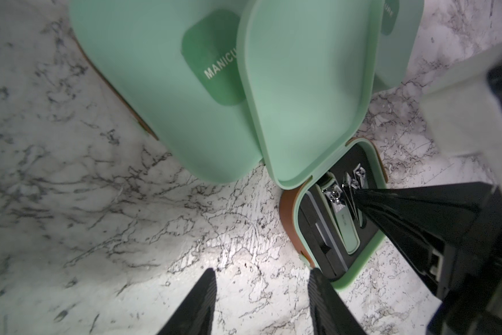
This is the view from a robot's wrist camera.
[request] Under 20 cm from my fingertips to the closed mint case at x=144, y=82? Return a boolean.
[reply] true
